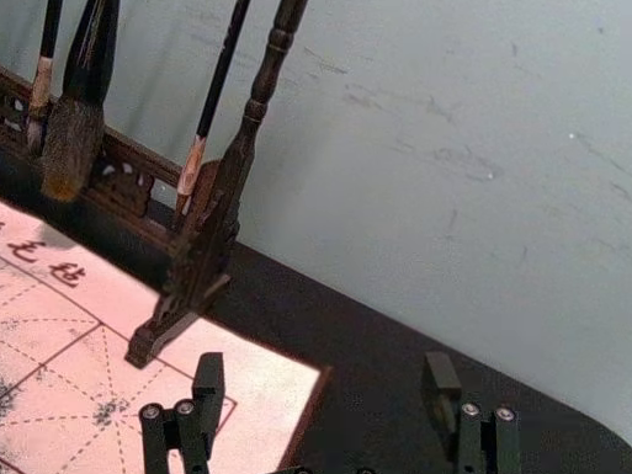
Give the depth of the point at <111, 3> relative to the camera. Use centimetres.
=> Roughly 25.8 cm from the viewpoint.
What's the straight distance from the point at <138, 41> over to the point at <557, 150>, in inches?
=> They're about 13.9 in apart.
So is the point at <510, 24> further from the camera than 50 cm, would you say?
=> no
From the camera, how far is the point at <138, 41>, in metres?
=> Its depth is about 0.410 m.
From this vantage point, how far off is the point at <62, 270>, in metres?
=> 0.330 m from the camera.
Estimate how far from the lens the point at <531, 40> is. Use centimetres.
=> Around 33.2 cm.
